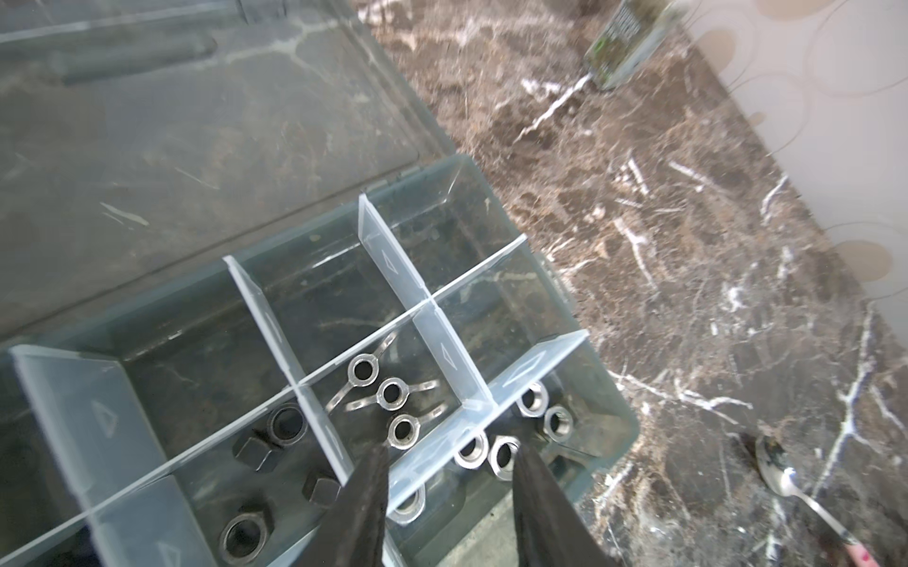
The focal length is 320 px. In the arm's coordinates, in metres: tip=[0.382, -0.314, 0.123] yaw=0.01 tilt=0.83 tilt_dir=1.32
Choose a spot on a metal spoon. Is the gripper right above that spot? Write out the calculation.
Metal spoon: at (777, 471)
Spot straight below the gripper: (400, 434)
Gap right in the picture ≈ 0.304 m
Gap up in the picture ≈ -0.035 m
Picture right, in the arm's axes = (cos(yaw), sin(yaw)) = (cos(0.01), sin(0.01)) = (1.000, 0.010)
Picture up, in the arm's axes = (-sin(yaw), cos(yaw)) = (-0.010, 1.000)
Move = gap right * picture right + gap up * picture up = 0.304 * (1.000, 0.010) + (-0.035) * (-0.010, 1.000) = (0.304, -0.032) m
Goal = tip + move = (0.382, -0.314) + (0.304, -0.032) = (0.686, -0.346) m
Distance to move = sqrt(0.304^2 + (-0.032)^2) = 0.306 m
Lined up (within 0.02 m)? 0.306 >= 0.02, so no
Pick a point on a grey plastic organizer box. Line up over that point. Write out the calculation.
Grey plastic organizer box: at (146, 384)
Spot straight below the gripper: (400, 434)
Gap right in the picture ≈ -0.133 m
Gap up in the picture ≈ 0.025 m
Picture right, in the arm's axes = (cos(yaw), sin(yaw)) = (cos(0.01), sin(0.01)) = (1.000, 0.010)
Picture up, in the arm's axes = (-sin(yaw), cos(yaw)) = (-0.010, 1.000)
Move = gap right * picture right + gap up * picture up = -0.133 * (1.000, 0.010) + 0.025 * (-0.010, 1.000) = (-0.133, 0.024) m
Goal = tip + move = (0.382, -0.314) + (-0.133, 0.024) = (0.249, -0.290) m
Distance to move = sqrt((-0.133)^2 + 0.024^2) = 0.135 m
Already lined up (within 0.02 m)? 0.135 >= 0.02, so no
